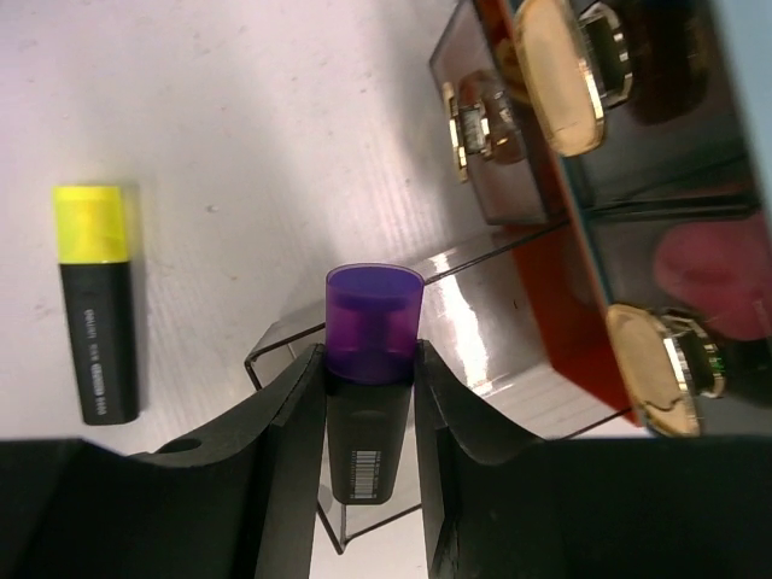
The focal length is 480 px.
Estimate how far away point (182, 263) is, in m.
0.217
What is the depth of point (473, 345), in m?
0.239
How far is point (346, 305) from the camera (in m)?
0.125
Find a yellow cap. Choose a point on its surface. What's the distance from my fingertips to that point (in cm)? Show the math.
Where the fingertips would meet: at (371, 354), depth ≈ 14.9 cm
Yellow cap: at (89, 211), depth ≈ 19.5 cm
Forward = object depth - fingertip depth = 19.5 - 14.9 = 4.6 cm
Right of the fingertips ≈ -11.8 cm
Down from the fingertips ≈ -5.3 cm
Distance = √(forward² + right² + down²) = √(4.6² + (-11.8)² + (-5.3)²) = 13.7 cm
